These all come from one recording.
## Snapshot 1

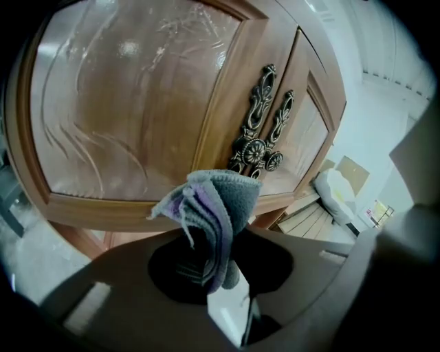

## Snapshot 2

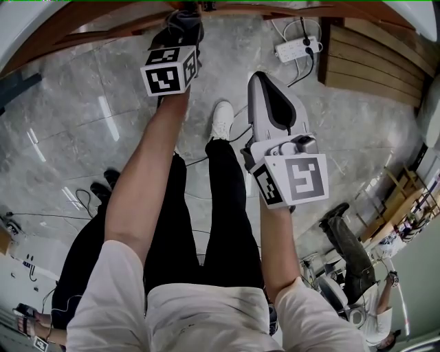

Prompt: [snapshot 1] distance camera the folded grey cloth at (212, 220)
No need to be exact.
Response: Somewhere near 0.07 meters.

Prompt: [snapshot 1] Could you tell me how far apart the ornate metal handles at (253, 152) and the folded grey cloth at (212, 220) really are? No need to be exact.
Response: Roughly 0.06 meters.

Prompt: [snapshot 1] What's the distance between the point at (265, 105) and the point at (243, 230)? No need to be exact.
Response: It's about 0.10 meters.

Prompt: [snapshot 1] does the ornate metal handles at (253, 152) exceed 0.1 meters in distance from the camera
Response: Nope

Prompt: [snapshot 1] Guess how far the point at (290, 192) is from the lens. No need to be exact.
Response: The camera is 0.25 meters from the point at (290, 192).

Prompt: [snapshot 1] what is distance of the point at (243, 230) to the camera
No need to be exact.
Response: It's roughly 0.07 meters from the lens.

